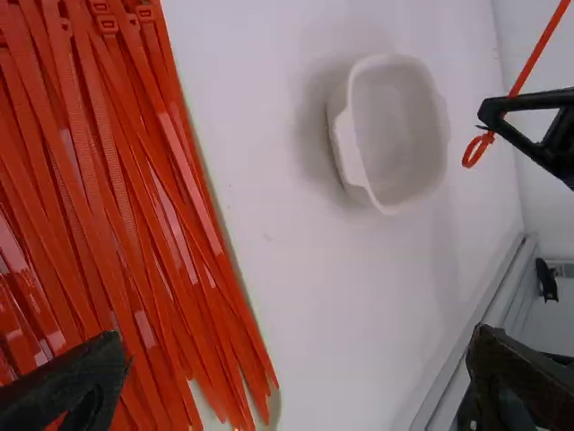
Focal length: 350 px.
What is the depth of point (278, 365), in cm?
26.7
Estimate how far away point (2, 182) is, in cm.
14.2
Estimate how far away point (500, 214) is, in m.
0.741
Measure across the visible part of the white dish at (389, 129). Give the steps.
Actual size: about 14.3 cm
Opposite edges: (377, 56), (402, 207)
Size in the image = sqrt((402 - 377)^2 + (207 - 56)^2) = 153 px
